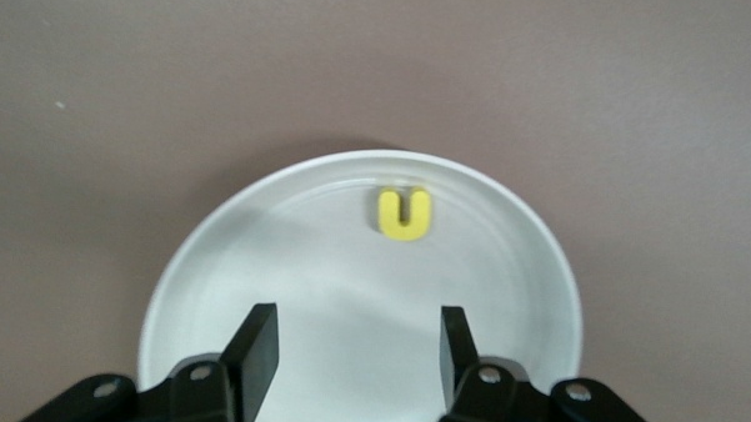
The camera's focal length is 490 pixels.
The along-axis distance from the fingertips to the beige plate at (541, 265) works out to 6.4 centimetres.
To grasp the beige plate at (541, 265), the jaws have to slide right.
